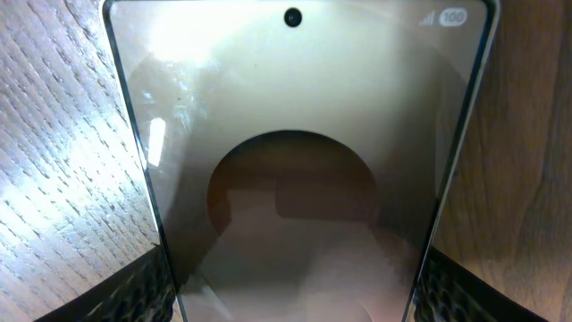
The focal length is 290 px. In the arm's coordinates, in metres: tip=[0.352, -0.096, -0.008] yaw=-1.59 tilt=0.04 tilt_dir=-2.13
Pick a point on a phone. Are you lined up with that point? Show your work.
Phone: at (298, 99)
Spot straight below the gripper: (285, 264)
Offset right in the image ≈ 0.004 m
Offset up in the image ≈ 0.053 m
Image right, in the arm's axes = (cos(yaw), sin(yaw)) = (cos(-1.59), sin(-1.59)) = (-0.019, -1.000)
Image up, in the arm's axes = (-sin(yaw), cos(yaw)) = (1.000, -0.019)
Move = offset right × image right + offset up × image up = 0.004 × (-0.019, -1.000) + 0.053 × (1.000, -0.019) = (0.053, -0.005) m
New position = tip + move = (0.352, -0.096) + (0.053, -0.005) = (0.405, -0.101) m
Length of the move = √(0.053² + (-0.005)²) = 0.053 m
Lined up (within 0.02 m)? 0.053 ≥ 0.02, so no
